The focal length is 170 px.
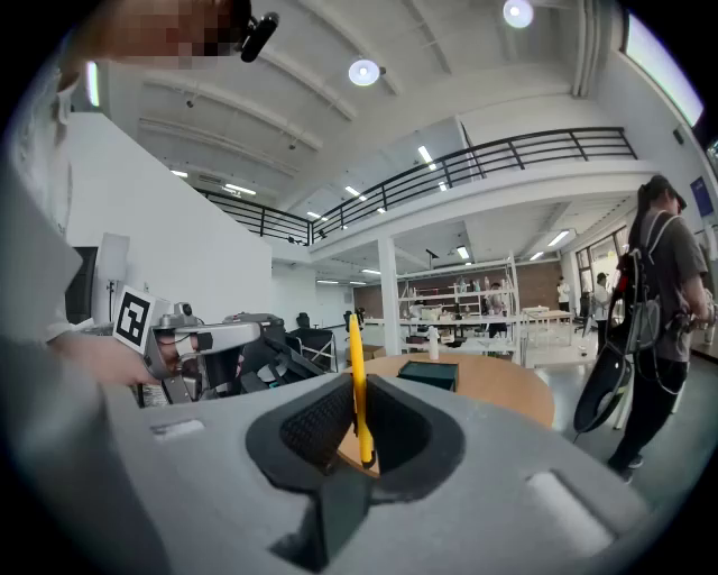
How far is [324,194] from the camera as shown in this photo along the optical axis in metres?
6.342

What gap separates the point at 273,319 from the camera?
4.679 ft

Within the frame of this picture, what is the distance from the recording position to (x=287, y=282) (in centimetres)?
498.5

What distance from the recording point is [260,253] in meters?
2.132

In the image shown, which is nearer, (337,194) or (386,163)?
(386,163)

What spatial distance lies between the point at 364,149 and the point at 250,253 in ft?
12.071

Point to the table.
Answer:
(499, 386)

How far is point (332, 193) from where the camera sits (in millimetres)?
6282

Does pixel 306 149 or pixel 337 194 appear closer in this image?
pixel 306 149

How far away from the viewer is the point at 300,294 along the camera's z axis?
5.257m

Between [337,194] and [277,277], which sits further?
[337,194]

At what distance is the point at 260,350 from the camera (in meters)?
1.215

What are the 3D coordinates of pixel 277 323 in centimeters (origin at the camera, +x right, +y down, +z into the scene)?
(-75.9, 33.4, 144.7)

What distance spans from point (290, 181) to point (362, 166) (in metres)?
2.710

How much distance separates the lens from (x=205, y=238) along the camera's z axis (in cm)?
139.1

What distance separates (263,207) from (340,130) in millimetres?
3048

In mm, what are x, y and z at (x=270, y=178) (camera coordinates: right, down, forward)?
(-3232, -3948, 5087)

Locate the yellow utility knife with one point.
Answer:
(355, 349)

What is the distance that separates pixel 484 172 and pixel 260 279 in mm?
3798
